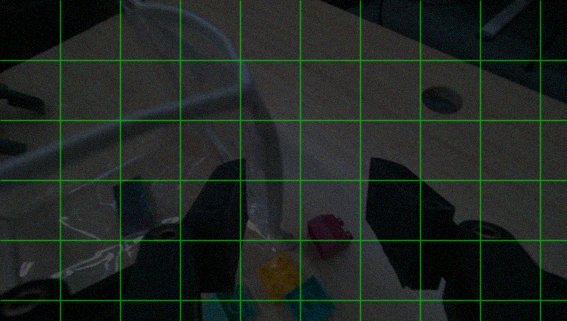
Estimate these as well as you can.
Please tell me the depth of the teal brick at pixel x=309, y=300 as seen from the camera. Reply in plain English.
The teal brick at pixel x=309, y=300 is at a depth of 23.8 cm.
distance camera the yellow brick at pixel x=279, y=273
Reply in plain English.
The picture puts the yellow brick at pixel x=279, y=273 at a depth of 25.0 cm.
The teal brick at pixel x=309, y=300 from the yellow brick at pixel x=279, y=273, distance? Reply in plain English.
The straight-line distance between the teal brick at pixel x=309, y=300 and the yellow brick at pixel x=279, y=273 is 3.2 cm.
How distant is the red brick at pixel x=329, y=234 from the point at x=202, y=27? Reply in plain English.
The real-world distance between the point at x=202, y=27 and the red brick at pixel x=329, y=234 is approximately 19.0 cm.
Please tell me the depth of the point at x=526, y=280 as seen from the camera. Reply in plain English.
Looking through the camera, the point at x=526, y=280 is about 5.2 cm away.
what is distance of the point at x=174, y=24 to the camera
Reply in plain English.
Along the camera's viewing axis, the point at x=174, y=24 is 15.1 cm out.
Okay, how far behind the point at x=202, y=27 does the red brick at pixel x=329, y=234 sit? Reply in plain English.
Along the optical axis, the red brick at pixel x=329, y=234 is offset behind the point at x=202, y=27 by 11.6 cm.
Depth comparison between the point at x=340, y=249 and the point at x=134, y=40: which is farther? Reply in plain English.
Ranking the point at x=340, y=249 and the point at x=134, y=40 by depth, the farther comes out as the point at x=134, y=40.
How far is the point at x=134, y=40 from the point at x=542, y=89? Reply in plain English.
The estimated distance from the point at x=542, y=89 to the point at x=134, y=40 is 148.9 cm.
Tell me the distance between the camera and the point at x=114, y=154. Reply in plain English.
From the viewpoint of this photo, the point at x=114, y=154 is 35.9 cm away.
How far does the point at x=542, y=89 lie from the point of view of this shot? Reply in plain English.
Along the camera's viewing axis, the point at x=542, y=89 is 118.3 cm out.
